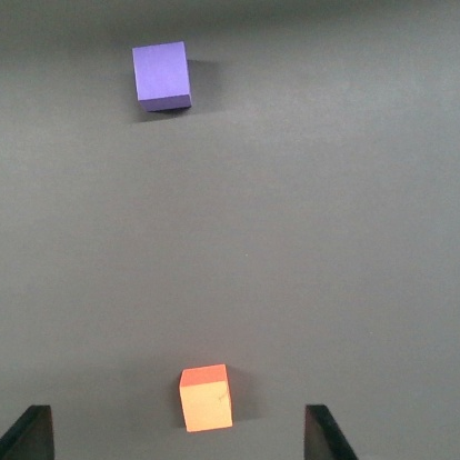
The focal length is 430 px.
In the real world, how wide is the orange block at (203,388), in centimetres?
6.3
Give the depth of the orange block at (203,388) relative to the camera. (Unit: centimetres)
55.6
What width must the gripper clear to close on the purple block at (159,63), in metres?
0.061
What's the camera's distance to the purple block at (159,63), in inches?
19.7
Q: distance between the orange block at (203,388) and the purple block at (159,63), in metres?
0.401
